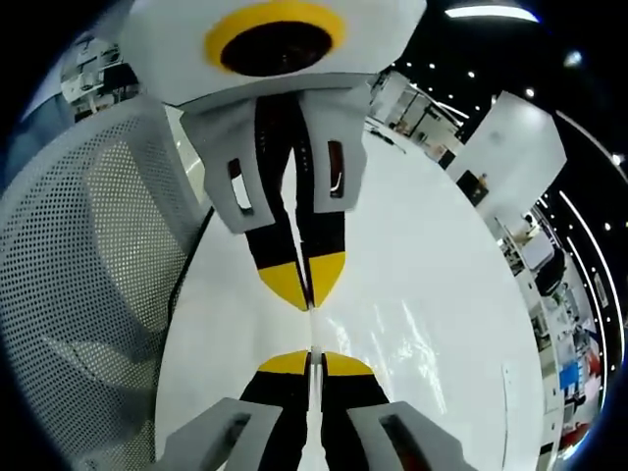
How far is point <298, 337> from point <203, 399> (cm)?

about 11 cm

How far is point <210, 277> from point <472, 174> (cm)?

about 247 cm

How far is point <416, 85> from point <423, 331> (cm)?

about 524 cm

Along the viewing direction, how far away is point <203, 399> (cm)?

about 11 cm

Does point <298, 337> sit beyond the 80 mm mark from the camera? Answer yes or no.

yes

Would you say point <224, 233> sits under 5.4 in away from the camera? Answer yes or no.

no

